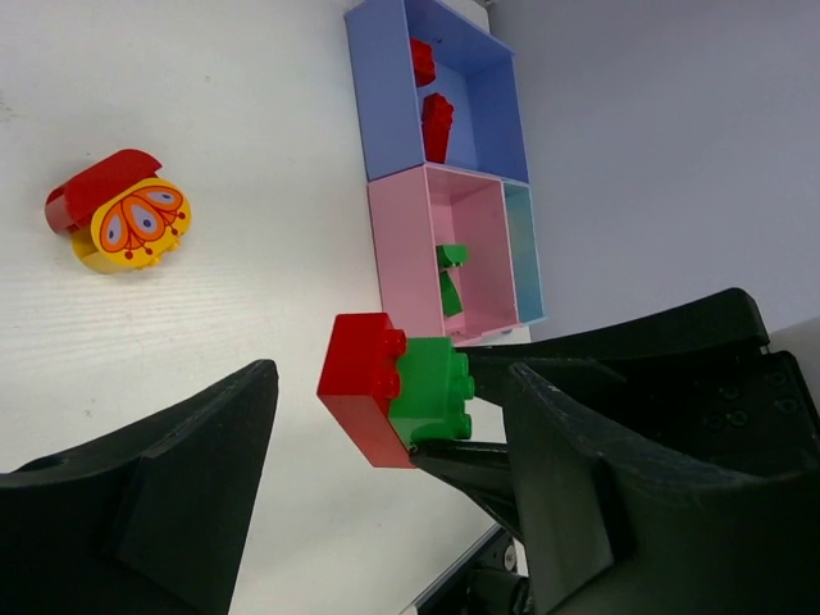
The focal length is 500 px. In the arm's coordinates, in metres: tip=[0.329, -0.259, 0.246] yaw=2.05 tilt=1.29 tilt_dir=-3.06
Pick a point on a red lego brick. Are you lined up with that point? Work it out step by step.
Red lego brick: at (360, 383)
Going straight down, the gripper lands at: (362, 373)
Gap right in the image ≈ -0.001 m
Gap up in the image ≈ -0.003 m
Image right, in the arm's axes = (cos(yaw), sin(yaw)) = (cos(2.05), sin(2.05)) = (-0.461, 0.887)
Image up, in the arm's axes = (-sin(yaw), cos(yaw)) = (-0.887, -0.461)
Move = gap right × image right + gap up × image up = -0.001 × (-0.461, 0.887) + (-0.003) × (-0.887, -0.461) = (0.003, 0.000) m
Target = tip + move = (0.329, -0.259) + (0.003, 0.000) = (0.332, -0.259) m
Length of the move = √(0.003² + 0.000²) = 0.003 m
Lined up (within 0.02 m)? 0.003 < 0.02, so yes
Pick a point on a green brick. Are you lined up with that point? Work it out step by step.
Green brick: at (428, 410)
Going straight down, the gripper lands at: (362, 373)
Gap right in the image ≈ 0.019 m
Gap up in the image ≈ -0.011 m
Image right, in the arm's axes = (cos(yaw), sin(yaw)) = (cos(2.05), sin(2.05)) = (-0.461, 0.887)
Image up, in the arm's axes = (-sin(yaw), cos(yaw)) = (-0.887, -0.461)
Move = gap right × image right + gap up × image up = 0.019 × (-0.461, 0.887) + (-0.011) × (-0.887, -0.461) = (0.001, 0.022) m
Target = tip + move = (0.329, -0.259) + (0.001, 0.022) = (0.330, -0.237) m
Length of the move = √(0.001² + 0.022²) = 0.022 m
Lined up (within 0.02 m)? 0.022 ≥ 0.02, so no
